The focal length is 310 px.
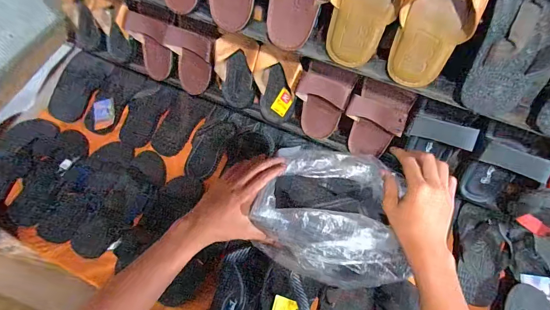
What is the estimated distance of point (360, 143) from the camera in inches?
26.57

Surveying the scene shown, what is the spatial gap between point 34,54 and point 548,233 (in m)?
1.267

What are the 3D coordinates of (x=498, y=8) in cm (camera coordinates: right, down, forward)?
(28.7, -18.7, 40.6)

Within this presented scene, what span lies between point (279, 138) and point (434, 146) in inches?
14.28

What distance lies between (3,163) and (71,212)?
23.6 cm

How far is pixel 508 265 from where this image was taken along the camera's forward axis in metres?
0.661

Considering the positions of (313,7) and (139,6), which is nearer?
(313,7)

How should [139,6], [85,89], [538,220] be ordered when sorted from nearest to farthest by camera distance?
[538,220] → [139,6] → [85,89]

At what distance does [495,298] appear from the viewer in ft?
2.097

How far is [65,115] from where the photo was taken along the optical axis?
2.901ft

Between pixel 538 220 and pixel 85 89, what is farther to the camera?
pixel 85 89

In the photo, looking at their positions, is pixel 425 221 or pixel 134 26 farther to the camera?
pixel 134 26

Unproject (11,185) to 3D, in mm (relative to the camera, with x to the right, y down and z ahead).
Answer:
(-652, 75, 768)

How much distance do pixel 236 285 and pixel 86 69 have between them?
745mm

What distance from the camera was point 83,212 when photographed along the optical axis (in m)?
0.727

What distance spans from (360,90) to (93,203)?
2.176 feet

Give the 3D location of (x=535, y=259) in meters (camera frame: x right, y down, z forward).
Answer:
(0.554, 0.222, 0.662)

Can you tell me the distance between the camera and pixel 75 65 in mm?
902

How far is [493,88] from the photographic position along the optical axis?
0.450 meters

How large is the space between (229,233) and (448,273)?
30.0 cm

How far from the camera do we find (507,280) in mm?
648

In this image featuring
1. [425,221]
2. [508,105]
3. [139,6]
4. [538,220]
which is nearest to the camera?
[425,221]

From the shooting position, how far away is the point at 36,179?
78.2cm
